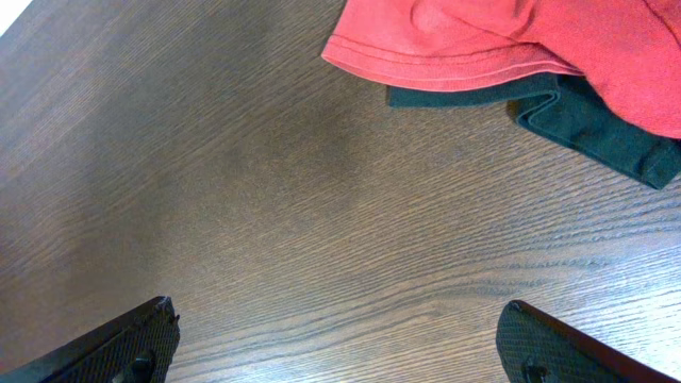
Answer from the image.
[request] how do i move the hand so it points straight at the red garment at (398,44), left/right and up/down
Answer in centimeters.
[reply] Right 3.7 cm, up 6.5 cm
[request] The dark green garment at (561,112) — how much sideways and how much up or down to line up? Answer in centimeters.
[reply] Right 12.2 cm, up 3.2 cm
[request] In gripper-forward terms, how far away is the dark green garment at (561,112) from the tips? Answer in centimeters.
[reply] 11.7 cm
